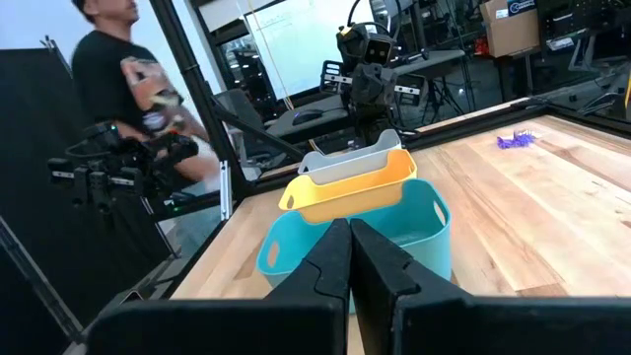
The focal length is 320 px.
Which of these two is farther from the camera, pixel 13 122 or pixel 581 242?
pixel 13 122

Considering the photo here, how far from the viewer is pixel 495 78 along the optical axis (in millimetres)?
3183

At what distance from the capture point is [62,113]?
6.931 ft

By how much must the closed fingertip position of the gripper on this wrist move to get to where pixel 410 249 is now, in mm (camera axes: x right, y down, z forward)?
(68, 46, 173)

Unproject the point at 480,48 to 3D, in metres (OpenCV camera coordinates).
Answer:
(1.293, -1.043, 2.581)

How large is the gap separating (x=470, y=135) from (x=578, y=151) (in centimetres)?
23.6

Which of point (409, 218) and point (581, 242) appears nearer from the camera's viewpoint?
point (581, 242)

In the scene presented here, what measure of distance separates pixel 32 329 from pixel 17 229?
22.14 inches

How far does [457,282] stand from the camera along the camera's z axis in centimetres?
33.3

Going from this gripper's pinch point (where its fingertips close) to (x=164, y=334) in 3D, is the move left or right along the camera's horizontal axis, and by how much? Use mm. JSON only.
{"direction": "left", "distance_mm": 28}

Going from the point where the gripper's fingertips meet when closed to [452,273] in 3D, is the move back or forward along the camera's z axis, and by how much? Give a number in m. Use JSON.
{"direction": "forward", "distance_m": 0.238}

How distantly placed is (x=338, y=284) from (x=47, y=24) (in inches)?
116.73

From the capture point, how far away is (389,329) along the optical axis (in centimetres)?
6.3

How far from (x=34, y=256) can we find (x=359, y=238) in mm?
2448

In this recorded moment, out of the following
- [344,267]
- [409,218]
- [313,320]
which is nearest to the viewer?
[313,320]

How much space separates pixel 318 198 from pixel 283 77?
9.679ft

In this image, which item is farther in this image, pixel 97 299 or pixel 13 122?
pixel 97 299

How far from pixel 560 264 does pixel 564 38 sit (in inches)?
89.88

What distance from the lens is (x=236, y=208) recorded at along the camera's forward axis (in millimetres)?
776

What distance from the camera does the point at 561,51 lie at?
83.48 inches

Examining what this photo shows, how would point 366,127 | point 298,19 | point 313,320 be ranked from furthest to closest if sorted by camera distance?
point 298,19 > point 366,127 > point 313,320

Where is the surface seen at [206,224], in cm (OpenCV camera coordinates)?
(-27.0, 11.1, 74.5)

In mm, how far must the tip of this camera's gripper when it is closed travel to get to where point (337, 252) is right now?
33

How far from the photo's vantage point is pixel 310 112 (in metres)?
1.210

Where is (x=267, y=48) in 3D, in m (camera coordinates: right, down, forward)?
(-0.551, -1.300, 3.231)

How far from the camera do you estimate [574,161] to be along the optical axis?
473 millimetres

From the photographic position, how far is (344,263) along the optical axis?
7.2 centimetres
